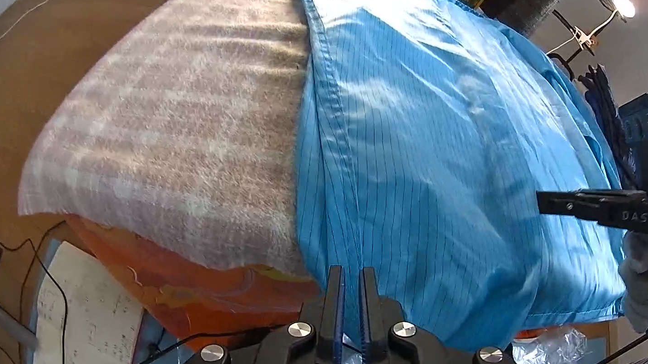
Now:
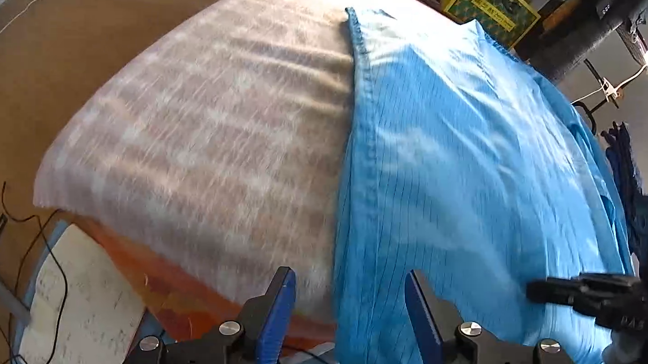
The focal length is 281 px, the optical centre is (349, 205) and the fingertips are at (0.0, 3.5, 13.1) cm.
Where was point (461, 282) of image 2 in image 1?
[446, 218]
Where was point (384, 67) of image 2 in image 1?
[338, 29]
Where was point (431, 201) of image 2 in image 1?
[405, 143]
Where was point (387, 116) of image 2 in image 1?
[347, 71]
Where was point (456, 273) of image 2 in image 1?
[440, 209]
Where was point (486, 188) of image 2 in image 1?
[460, 129]
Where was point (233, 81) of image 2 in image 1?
[189, 63]
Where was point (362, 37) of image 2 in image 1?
[314, 5]
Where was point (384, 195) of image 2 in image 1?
[355, 141]
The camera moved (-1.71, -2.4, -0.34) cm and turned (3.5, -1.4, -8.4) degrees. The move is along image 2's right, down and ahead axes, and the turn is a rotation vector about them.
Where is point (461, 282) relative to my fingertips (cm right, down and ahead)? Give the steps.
Same point in image 1: (446, 218)
Lens distortion: too large to triangulate
Depth by eye ~ 17.4 cm
Right of the camera ~ 7.6 cm
Down from the camera ~ 5.3 cm
Offset = (right, down, depth) - fingertips = (7.6, 5.3, 17.4) - (0.0, 3.5, 13.1) = (7.6, 1.8, 4.3) cm
Would the fingertips close on that exact spot? no
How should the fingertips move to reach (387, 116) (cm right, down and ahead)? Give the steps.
Same point in image 1: (347, 71)
Lens distortion: too large to triangulate
Depth by eye ~ 21.5 cm
Right of the camera ~ 3.1 cm
Down from the camera ~ -7.1 cm
Offset = (right, down, depth) - fingertips = (3.1, -7.1, 21.5) - (0.0, 3.5, 13.1) = (3.1, -10.6, 8.4) cm
Would the fingertips close on that exact spot? no
